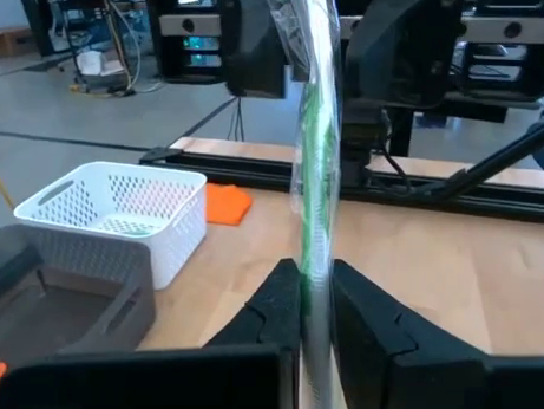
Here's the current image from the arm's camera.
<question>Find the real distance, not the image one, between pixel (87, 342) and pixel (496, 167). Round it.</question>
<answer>52 centimeters</answer>
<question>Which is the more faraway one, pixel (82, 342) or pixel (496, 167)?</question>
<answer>Pixel (496, 167)</answer>
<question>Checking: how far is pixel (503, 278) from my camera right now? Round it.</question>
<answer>44 centimeters</answer>
